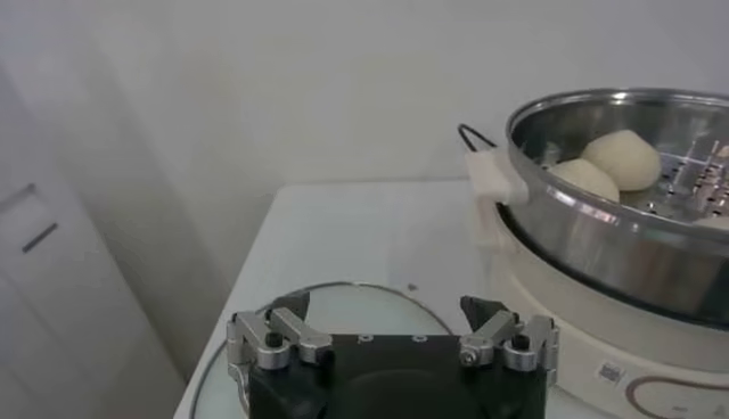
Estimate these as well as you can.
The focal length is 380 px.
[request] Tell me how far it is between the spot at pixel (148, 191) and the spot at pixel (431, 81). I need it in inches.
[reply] 23.1 inches.
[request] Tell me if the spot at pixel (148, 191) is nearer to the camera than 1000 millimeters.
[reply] Yes.
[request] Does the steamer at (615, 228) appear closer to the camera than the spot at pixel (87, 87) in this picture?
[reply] Yes.
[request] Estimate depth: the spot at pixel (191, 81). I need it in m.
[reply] 0.628 meters.
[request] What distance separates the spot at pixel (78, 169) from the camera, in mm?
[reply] 725 millimeters.
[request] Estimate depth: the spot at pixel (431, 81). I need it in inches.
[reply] 24.1 inches.
